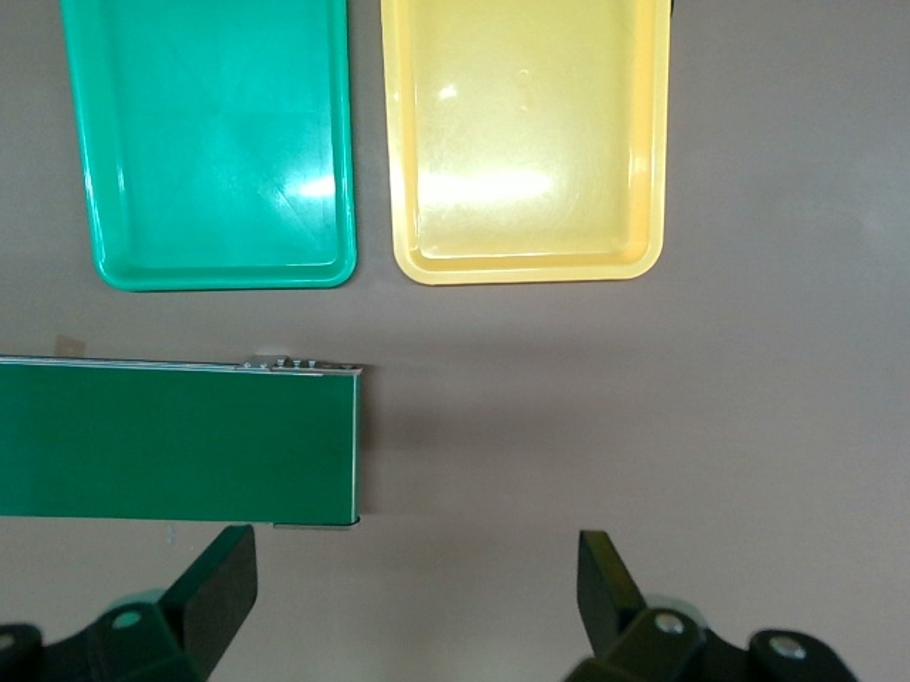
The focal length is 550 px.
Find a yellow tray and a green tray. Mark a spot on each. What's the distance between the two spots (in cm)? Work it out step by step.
Yellow tray: at (526, 105), depth ≈ 53.8 cm
Green tray: at (213, 103), depth ≈ 52.7 cm
Offset in the image plane ≈ 30.3 cm
Depth offset = 53.8 − 52.7 = 1.1 cm
Distance = √(offset in the image plane² + depth offset²) = √(30.3² + 1.1²) = 30.3 cm
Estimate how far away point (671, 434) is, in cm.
59.9
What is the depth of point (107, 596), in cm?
60.8
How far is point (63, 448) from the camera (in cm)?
50.8
